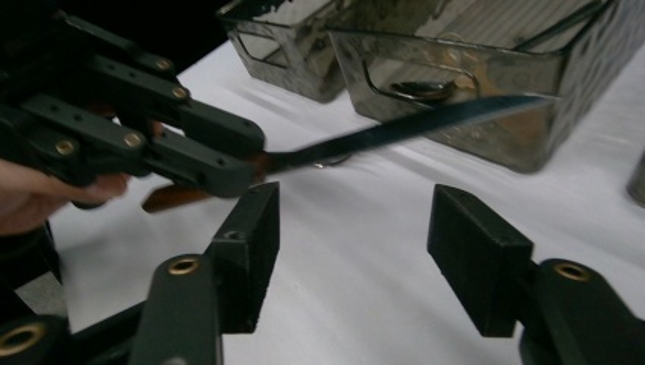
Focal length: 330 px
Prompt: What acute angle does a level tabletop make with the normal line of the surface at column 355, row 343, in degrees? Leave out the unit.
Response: 90

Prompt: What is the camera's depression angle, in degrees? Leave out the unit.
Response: 44

